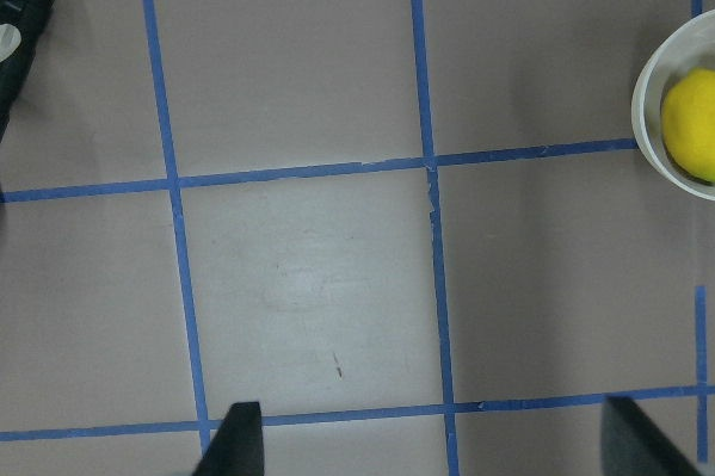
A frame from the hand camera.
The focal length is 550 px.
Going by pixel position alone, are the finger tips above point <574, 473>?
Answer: Yes.
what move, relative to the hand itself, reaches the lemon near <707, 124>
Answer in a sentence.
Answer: That's 241 mm right, 95 mm up and 293 mm forward.
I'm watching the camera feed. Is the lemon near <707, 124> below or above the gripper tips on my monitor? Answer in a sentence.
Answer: In the picture, the lemon near <707, 124> is above the gripper tips.
